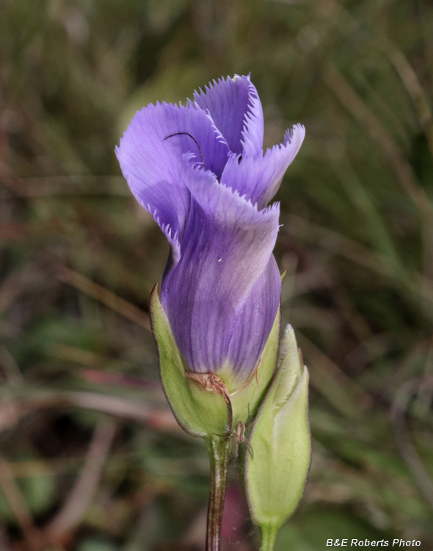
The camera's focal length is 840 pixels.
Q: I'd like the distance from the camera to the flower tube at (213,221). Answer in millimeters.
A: 106 mm
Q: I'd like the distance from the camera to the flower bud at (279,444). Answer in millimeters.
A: 118 mm
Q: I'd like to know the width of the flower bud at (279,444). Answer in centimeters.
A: 0.8 cm
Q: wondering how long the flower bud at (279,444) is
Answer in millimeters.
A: 30 mm
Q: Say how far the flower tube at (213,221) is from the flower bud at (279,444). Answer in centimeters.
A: 3.4 cm
